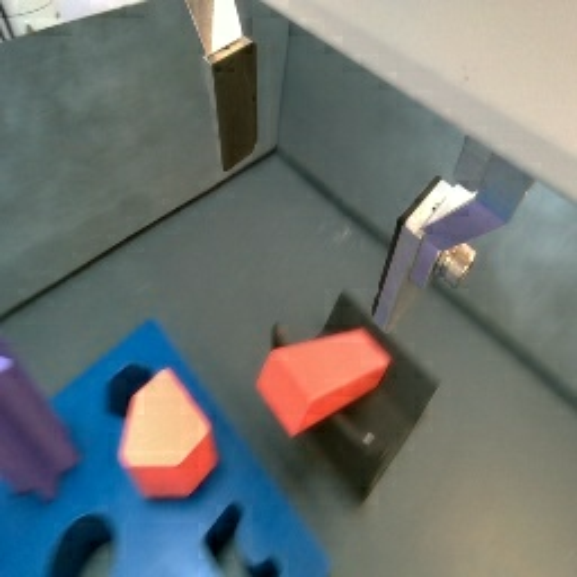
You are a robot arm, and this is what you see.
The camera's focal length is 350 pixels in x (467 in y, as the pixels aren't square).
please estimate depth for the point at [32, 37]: 16.1 inches.
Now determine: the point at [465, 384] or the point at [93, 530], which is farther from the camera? The point at [465, 384].
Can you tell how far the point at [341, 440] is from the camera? 11.4 inches.
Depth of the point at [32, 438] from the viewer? 9.1 inches.
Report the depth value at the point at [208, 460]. 9.9 inches.
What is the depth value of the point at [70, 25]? 16.9 inches.
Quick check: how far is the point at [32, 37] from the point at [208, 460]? 16.8 inches.
